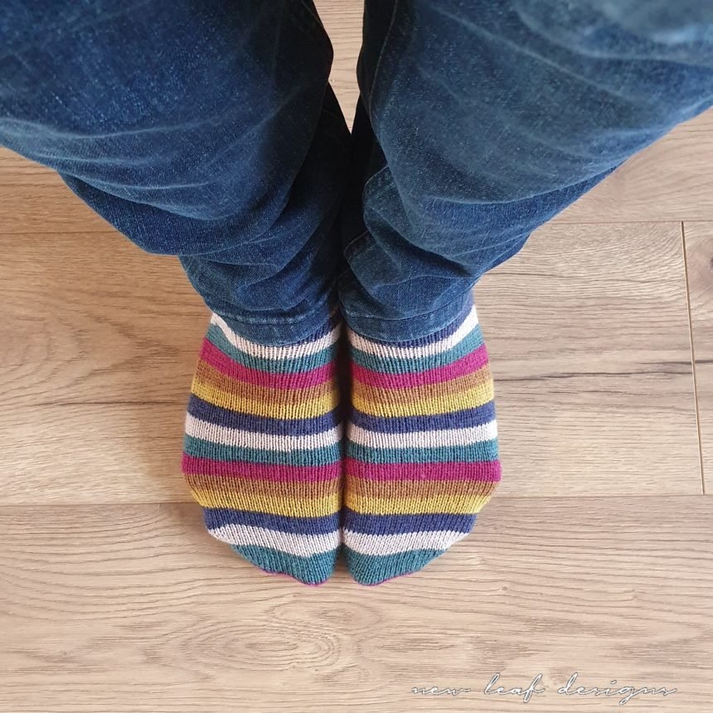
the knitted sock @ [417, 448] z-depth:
66 centimetres
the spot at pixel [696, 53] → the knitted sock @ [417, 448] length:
34 centimetres
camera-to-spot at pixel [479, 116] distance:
41 centimetres
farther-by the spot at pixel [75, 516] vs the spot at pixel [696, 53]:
32 centimetres
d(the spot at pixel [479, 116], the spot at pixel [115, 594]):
40 centimetres
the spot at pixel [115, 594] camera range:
67 centimetres
